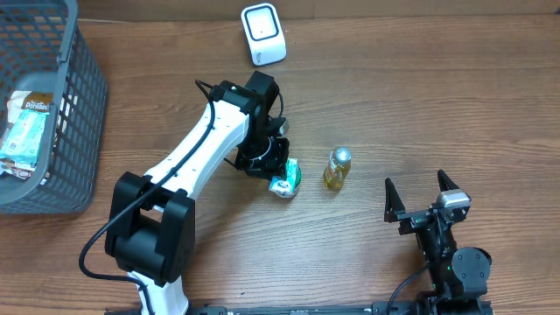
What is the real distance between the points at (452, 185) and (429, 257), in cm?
13.6
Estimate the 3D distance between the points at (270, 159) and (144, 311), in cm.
32.9
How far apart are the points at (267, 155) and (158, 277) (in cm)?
31.3
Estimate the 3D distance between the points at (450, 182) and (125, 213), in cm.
55.2
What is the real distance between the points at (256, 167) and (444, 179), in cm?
34.7
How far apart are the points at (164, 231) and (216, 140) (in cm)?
14.0
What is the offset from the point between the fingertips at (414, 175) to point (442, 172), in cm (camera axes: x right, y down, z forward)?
4.9, -0.5, -0.9
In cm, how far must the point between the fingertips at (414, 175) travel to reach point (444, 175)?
5.4
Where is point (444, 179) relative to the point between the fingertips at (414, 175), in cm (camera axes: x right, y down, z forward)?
5.1, 0.7, -1.5
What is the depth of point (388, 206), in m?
0.741
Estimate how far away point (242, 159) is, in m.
0.765
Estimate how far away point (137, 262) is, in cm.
48.2
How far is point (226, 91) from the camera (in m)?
0.601
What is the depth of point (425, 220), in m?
0.688
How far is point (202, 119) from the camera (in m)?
0.556
